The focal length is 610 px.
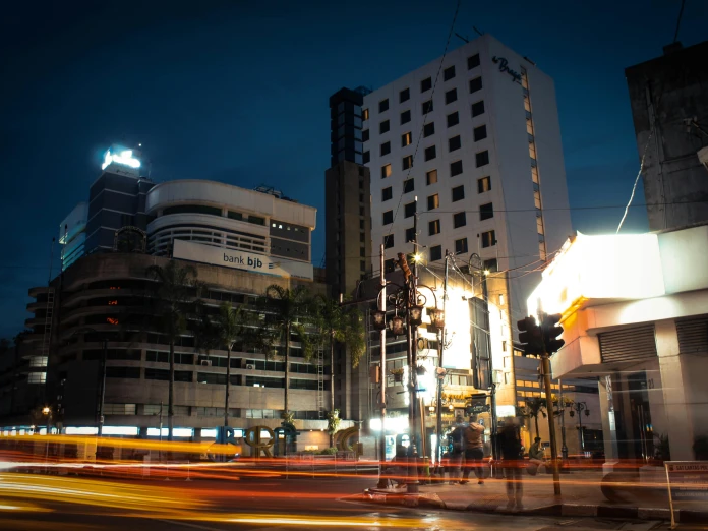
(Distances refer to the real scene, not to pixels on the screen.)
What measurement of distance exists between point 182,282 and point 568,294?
48264 mm

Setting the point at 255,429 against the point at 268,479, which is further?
the point at 255,429

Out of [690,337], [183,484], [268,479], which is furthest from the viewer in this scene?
[268,479]

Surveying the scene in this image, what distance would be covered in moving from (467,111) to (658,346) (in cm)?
6383

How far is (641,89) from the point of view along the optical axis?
74.5 ft

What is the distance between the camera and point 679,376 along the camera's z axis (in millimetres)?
16861

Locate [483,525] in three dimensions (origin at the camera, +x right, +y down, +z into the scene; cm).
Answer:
(236, 473, 1119)

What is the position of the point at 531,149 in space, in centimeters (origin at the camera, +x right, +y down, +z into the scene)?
(2292, -1505, 7961)

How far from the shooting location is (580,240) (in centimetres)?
1824

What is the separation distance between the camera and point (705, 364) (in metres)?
16.7

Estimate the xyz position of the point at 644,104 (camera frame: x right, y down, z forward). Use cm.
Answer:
(1057, -587, 2255)

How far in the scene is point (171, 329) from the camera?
5866 cm

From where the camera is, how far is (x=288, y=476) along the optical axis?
111ft

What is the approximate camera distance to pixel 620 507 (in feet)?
40.5

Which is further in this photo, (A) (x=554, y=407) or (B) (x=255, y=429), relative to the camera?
(A) (x=554, y=407)

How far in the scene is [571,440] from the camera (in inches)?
2702

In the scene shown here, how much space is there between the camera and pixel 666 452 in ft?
59.1

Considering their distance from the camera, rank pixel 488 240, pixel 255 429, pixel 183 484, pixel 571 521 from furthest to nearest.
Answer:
pixel 488 240, pixel 255 429, pixel 183 484, pixel 571 521

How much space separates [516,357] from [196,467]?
140 ft

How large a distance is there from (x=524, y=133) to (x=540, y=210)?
995 centimetres

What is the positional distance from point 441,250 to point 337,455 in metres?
34.3

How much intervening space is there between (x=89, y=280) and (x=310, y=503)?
60.5m

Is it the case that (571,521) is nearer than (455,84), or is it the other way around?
(571,521)
